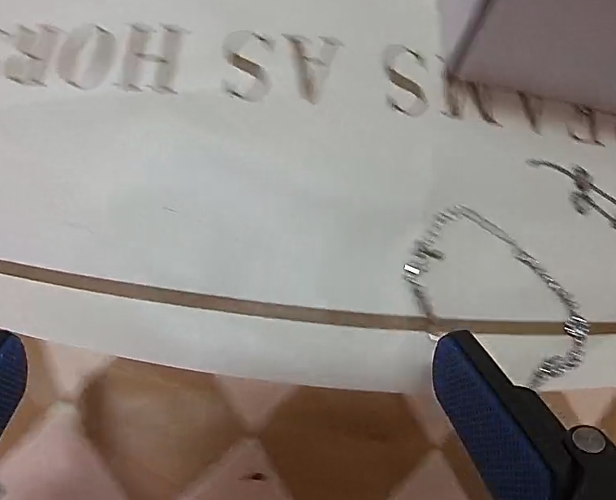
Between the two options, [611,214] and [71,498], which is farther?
[611,214]

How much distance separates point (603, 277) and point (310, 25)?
151 mm

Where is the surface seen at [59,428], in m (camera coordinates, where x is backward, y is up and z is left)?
(-0.145, -0.062, 0.080)

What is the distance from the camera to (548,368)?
160mm

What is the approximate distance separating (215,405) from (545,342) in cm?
11.5

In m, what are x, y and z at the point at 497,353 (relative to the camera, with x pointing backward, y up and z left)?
(-0.160, -0.036, -0.066)

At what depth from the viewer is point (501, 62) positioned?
16.3cm

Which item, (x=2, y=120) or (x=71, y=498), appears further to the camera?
(x=2, y=120)

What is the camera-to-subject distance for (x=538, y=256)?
0.551ft

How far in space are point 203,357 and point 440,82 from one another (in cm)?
13.1

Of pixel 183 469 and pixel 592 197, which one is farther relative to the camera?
pixel 592 197

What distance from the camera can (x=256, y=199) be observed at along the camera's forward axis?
0.542 ft

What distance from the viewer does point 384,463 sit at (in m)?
0.15

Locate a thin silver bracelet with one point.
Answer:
(509, 278)

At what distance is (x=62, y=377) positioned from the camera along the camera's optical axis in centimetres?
14.8

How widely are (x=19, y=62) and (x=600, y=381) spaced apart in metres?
0.26

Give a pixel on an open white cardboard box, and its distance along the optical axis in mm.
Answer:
(589, 27), 134 mm

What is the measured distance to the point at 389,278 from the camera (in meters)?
0.16

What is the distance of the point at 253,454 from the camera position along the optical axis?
0.15m
